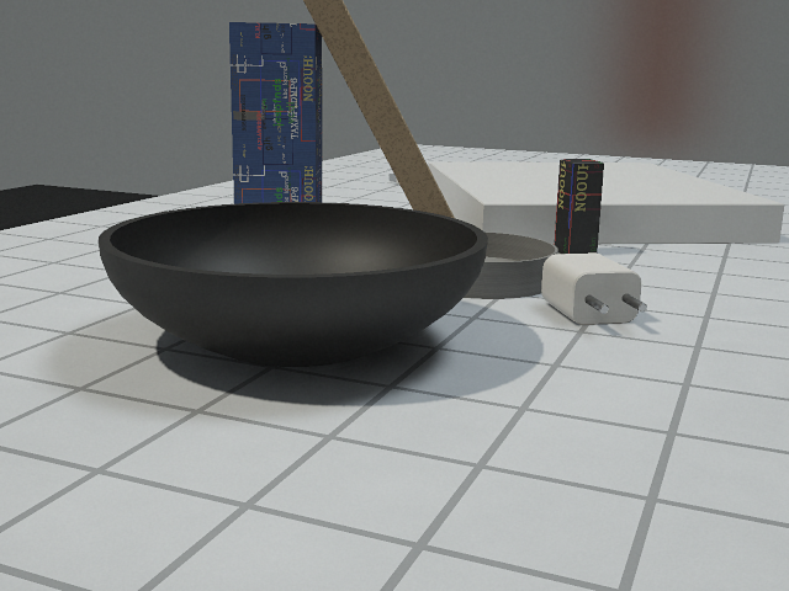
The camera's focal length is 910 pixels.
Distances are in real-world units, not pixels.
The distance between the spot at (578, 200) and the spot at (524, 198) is 6.4 centimetres.
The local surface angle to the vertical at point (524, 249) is 3°.
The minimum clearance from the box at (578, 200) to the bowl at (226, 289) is 15.6 centimetres.
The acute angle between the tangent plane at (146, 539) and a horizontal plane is 0°.
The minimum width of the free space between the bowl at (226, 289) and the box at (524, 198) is 15.9 centimetres.
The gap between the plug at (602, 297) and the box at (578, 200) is 10.7 centimetres.
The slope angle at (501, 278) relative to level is 87°.
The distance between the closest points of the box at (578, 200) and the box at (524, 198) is 1.7 centimetres.
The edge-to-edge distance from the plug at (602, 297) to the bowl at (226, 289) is 5.3 centimetres.
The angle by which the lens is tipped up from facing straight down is 75°.
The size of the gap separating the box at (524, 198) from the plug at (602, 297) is 14.5 centimetres.
